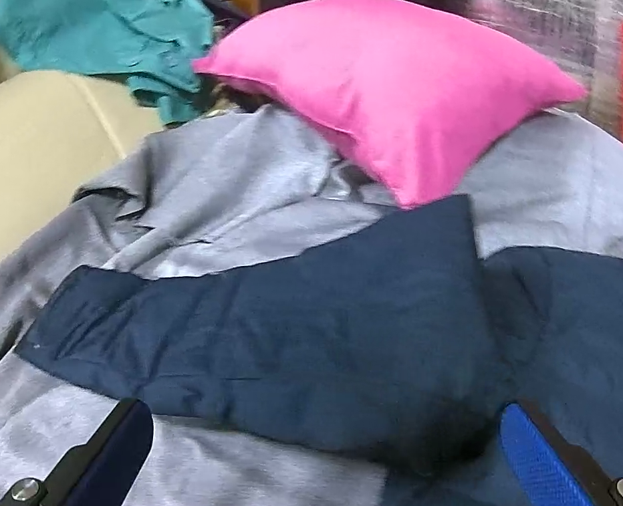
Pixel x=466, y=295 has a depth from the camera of 209 millimetres.
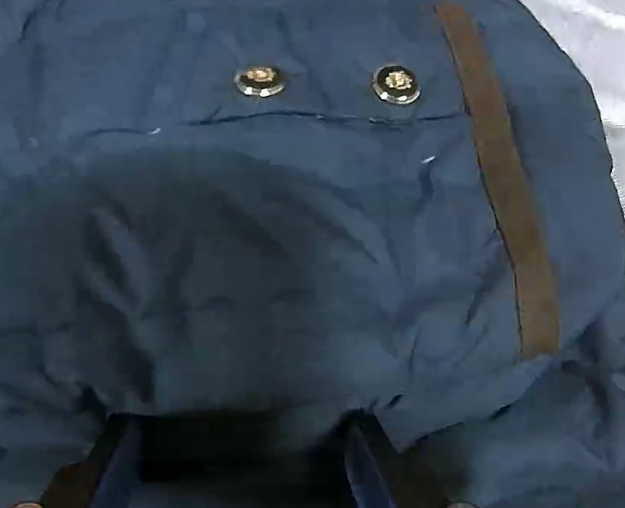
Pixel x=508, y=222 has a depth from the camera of 116 millimetres.
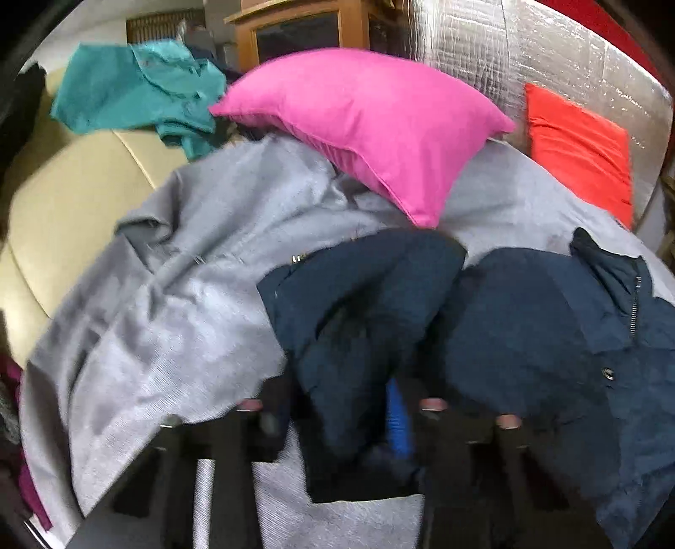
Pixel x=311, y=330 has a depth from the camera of 118 millimetres.
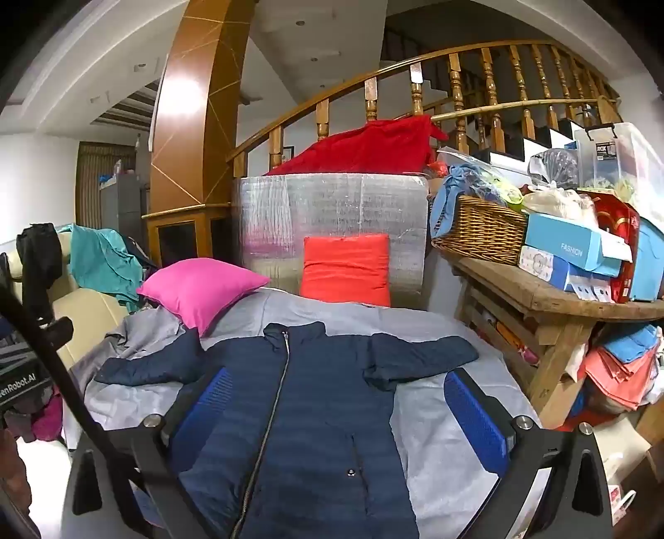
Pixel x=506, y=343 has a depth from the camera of 874 millimetres.
